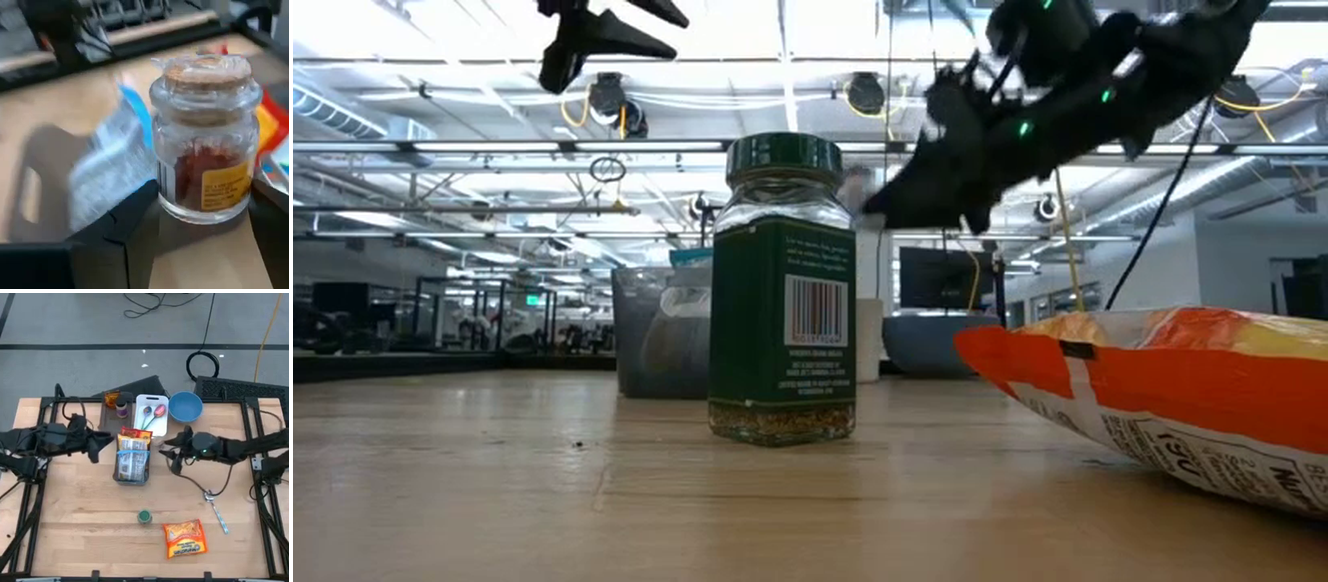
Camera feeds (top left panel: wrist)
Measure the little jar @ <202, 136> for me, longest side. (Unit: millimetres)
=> 58
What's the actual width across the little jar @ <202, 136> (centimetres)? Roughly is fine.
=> 3
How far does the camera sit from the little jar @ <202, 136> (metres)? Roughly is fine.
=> 0.07
